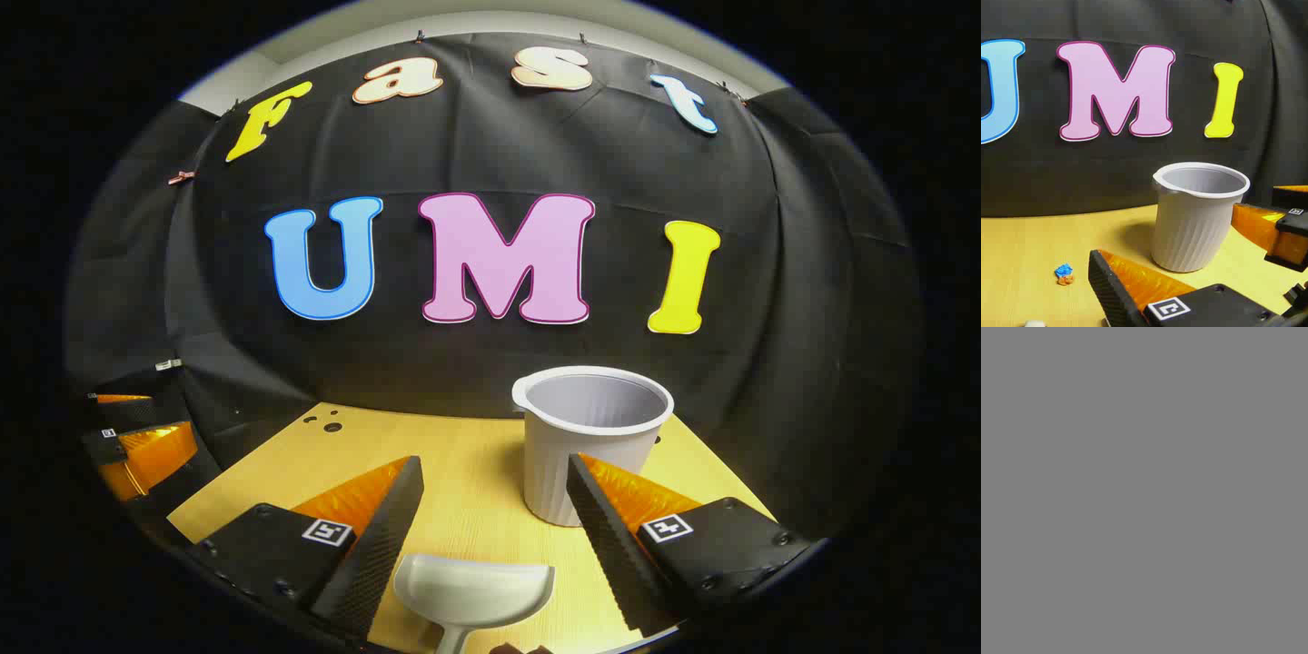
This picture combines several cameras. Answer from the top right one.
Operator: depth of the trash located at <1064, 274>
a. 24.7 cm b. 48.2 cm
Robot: b.
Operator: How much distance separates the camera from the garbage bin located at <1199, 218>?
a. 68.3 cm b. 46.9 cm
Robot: b.
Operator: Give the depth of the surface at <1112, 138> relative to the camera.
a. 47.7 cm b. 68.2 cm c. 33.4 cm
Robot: b.
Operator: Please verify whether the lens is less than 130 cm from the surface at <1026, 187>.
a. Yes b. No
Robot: a.
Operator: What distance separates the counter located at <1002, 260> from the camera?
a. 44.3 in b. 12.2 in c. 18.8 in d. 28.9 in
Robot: c.
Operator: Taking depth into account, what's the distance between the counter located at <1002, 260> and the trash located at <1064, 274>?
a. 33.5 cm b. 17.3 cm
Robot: b.
